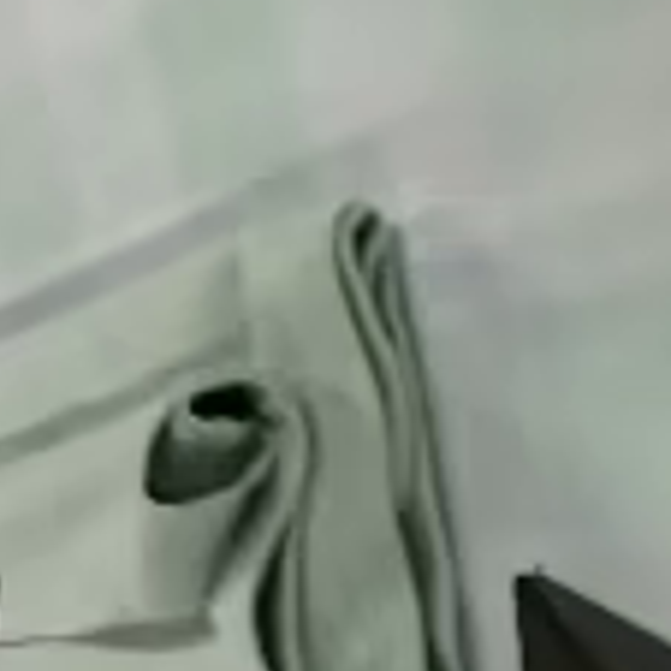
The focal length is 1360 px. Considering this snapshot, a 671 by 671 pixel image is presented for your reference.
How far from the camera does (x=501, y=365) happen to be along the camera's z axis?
0.24 meters

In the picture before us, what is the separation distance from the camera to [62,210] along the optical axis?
1.070 ft

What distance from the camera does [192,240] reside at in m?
0.30

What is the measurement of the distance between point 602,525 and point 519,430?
0.02 meters

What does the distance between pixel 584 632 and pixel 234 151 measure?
5.55 inches

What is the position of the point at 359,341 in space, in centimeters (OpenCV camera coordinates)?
(0.4, 0.1, 25.8)

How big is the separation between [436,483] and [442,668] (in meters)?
0.04

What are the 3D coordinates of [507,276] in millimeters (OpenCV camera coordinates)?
(30, -10, 240)

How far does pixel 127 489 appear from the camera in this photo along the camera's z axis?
0.31 metres

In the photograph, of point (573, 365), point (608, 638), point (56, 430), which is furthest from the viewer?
point (56, 430)

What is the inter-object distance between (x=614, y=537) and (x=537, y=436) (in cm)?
2.2

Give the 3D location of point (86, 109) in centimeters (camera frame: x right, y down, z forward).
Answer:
(-5.7, -5.2, 31.1)

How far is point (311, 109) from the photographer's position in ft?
0.86

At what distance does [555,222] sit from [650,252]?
18 millimetres

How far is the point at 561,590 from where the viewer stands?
18.9 centimetres

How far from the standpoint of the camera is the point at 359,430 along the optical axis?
0.26 metres

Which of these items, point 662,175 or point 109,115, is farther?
point 109,115

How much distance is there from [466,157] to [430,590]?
83mm

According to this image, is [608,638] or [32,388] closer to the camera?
[608,638]

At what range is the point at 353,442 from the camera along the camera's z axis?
0.863ft

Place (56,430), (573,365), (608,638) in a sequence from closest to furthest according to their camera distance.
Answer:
(608,638)
(573,365)
(56,430)

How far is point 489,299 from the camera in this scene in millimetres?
244
